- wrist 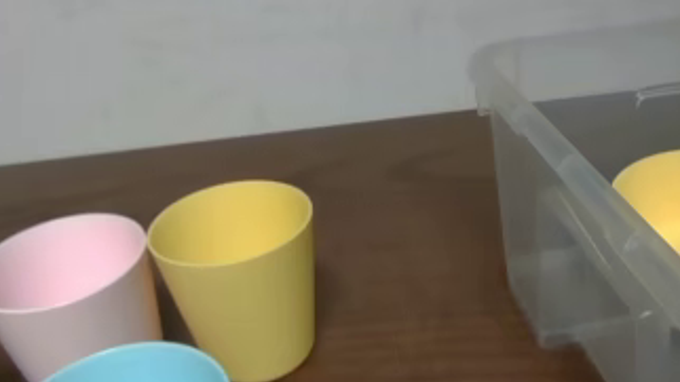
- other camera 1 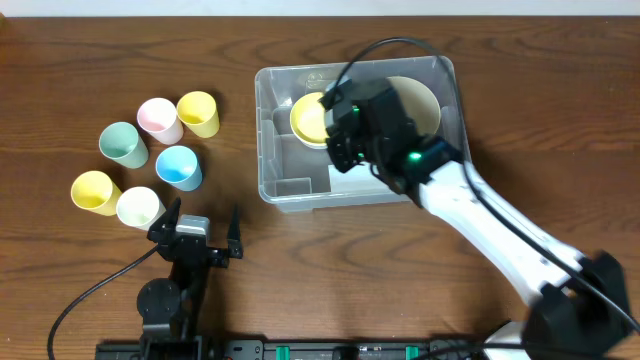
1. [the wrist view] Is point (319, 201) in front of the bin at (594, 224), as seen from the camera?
Nope.
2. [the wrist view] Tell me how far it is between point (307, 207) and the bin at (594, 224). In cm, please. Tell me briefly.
About 15.0 cm, straight-line.
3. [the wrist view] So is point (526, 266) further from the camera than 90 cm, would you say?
Nope.
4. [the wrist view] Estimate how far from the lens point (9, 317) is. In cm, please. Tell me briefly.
Looks like 28.7 cm.
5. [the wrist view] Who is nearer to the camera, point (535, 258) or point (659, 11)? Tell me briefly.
Point (535, 258).
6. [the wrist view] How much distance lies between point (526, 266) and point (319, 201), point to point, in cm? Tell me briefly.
They're about 19.1 cm apart.
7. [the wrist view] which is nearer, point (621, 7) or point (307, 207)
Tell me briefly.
The nearer one is point (307, 207).
